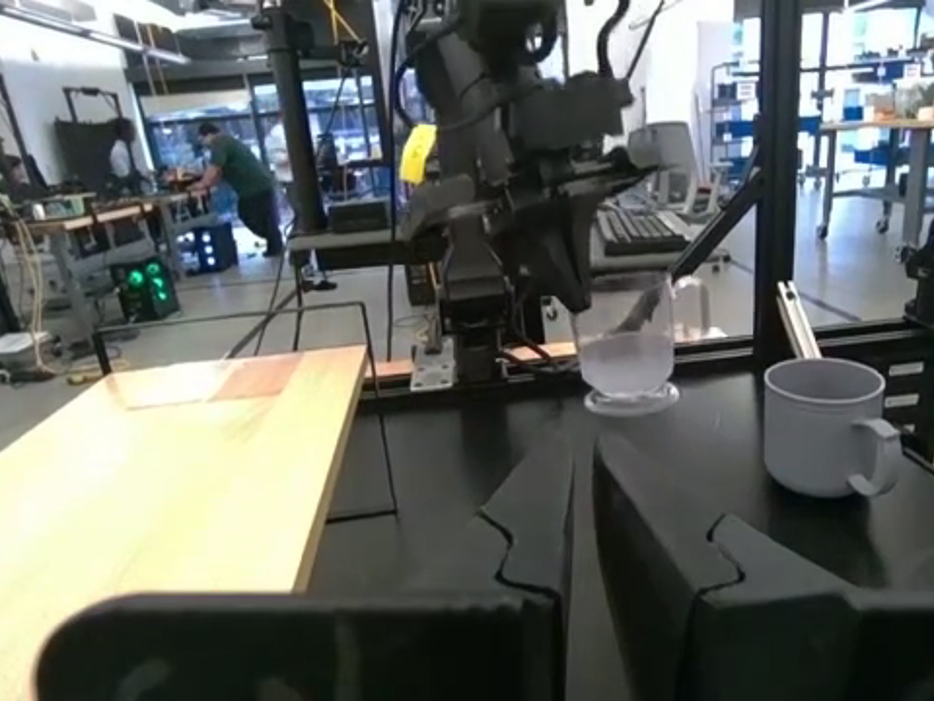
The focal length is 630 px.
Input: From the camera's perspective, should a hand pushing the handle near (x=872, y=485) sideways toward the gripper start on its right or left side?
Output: Right
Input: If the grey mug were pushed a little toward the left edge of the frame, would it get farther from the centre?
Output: No
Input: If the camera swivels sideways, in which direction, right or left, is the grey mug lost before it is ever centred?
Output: Left
